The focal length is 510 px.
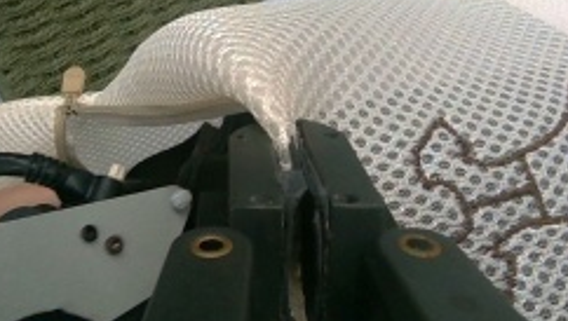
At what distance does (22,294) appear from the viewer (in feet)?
0.351

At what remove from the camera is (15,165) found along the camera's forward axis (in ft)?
0.466

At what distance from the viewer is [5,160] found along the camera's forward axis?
0.142 metres

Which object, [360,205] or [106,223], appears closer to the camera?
[360,205]

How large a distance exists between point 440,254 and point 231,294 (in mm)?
29

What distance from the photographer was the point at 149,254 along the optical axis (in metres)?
0.132

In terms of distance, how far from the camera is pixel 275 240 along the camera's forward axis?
7.9cm

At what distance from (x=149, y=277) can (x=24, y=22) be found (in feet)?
0.704

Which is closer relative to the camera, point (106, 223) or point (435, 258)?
point (435, 258)

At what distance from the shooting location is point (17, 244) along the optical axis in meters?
0.109

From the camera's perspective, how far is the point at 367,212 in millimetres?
78

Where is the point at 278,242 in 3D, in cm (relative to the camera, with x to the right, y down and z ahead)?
(-0.1, 1.2, 7.9)

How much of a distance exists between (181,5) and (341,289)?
0.304 metres

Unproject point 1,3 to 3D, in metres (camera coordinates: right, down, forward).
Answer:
(-0.154, -0.085, 0.261)

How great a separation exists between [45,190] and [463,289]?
0.126 metres

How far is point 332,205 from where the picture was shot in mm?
77
